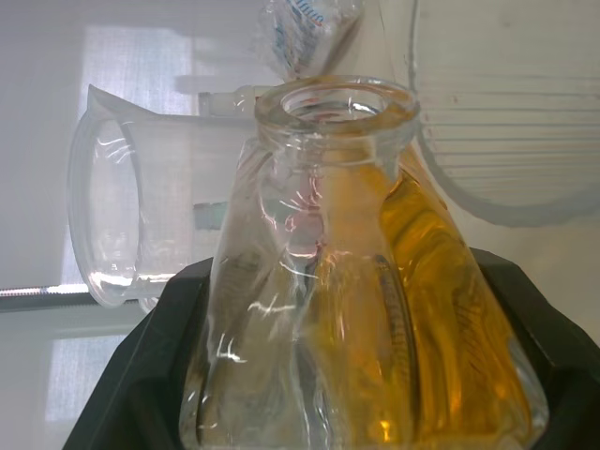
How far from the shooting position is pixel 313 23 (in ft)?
1.393

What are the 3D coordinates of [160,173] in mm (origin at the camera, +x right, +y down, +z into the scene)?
(-111, -40, 294)

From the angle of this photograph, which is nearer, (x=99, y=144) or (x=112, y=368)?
(x=112, y=368)

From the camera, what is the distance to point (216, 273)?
0.074 metres

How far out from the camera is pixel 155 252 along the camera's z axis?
29.8cm

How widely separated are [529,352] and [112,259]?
0.979ft

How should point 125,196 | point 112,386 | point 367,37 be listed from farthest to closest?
point 367,37 > point 125,196 > point 112,386

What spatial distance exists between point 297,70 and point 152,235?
35.9 centimetres

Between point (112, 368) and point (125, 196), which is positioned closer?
point (112, 368)

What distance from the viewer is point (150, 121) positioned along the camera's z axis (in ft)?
1.027

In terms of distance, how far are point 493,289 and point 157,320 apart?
0.062 m

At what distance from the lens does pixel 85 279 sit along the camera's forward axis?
298mm

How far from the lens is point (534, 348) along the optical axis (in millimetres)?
62

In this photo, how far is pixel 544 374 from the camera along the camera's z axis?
6.1cm

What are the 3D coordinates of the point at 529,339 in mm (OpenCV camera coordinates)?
(39, 20, 63)

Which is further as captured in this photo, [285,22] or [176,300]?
[285,22]

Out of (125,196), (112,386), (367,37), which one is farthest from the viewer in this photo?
(367,37)

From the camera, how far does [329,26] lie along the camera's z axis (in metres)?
0.409

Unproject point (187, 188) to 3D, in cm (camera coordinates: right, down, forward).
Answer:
(-9.0, -2.8, 29.5)

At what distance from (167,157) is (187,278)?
0.825ft

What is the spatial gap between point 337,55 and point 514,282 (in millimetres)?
442

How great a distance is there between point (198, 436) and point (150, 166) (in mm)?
269

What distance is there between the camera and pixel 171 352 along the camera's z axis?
60 mm
